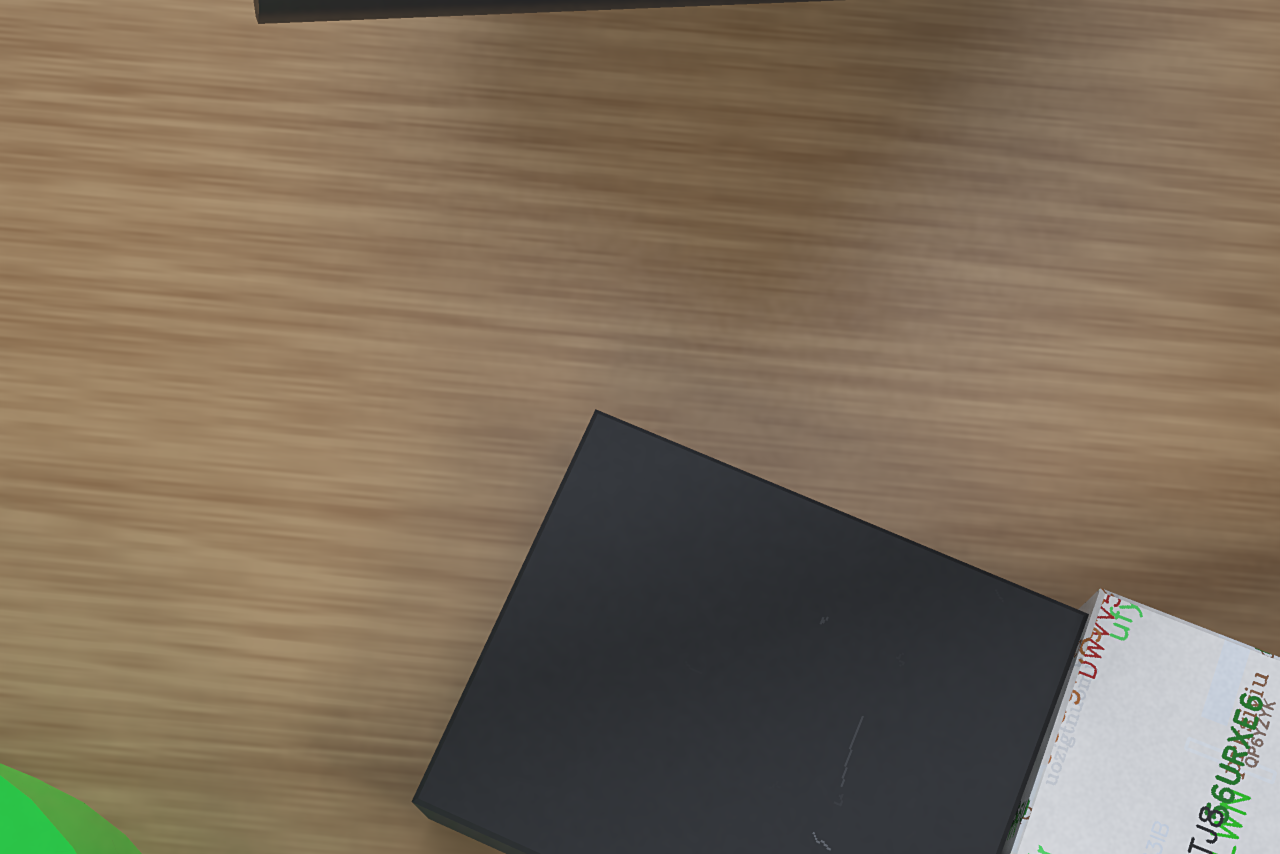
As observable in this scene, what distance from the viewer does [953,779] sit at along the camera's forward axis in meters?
0.274

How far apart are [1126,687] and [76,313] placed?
0.188 meters

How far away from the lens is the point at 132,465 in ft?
1.036

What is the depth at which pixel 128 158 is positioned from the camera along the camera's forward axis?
33.4 cm

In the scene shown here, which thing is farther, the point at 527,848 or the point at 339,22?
the point at 339,22

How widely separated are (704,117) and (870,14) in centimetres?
3.8

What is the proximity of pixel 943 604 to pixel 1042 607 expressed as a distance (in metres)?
0.015

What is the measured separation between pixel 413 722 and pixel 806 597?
0.069 m

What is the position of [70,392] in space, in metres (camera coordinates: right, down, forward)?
(-0.099, -0.006, 0.320)

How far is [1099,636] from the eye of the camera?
279 mm

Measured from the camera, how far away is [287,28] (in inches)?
13.46

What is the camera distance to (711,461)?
28.9cm

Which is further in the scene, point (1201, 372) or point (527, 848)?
point (1201, 372)

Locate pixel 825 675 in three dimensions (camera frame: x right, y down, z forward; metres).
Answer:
(0.028, 0.038, 0.279)

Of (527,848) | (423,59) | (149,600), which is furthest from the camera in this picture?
(423,59)

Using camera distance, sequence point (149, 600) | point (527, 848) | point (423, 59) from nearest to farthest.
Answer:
point (527, 848)
point (149, 600)
point (423, 59)

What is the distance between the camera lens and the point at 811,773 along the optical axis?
0.274m

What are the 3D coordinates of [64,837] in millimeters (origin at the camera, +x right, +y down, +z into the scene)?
(-78, 55, 250)

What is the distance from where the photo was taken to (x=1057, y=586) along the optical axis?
309 mm

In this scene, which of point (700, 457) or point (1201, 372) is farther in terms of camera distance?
point (1201, 372)

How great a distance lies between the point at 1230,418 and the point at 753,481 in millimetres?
90

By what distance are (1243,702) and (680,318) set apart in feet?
0.372

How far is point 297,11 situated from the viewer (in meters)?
0.192
